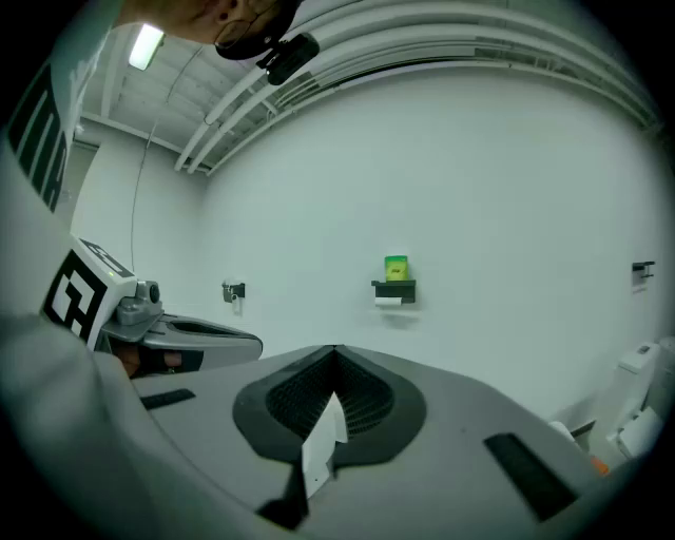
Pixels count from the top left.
- Please tell me whether the white roll @ (389, 302) or the surface at (352, 246) is farther from the camera.
- the surface at (352, 246)
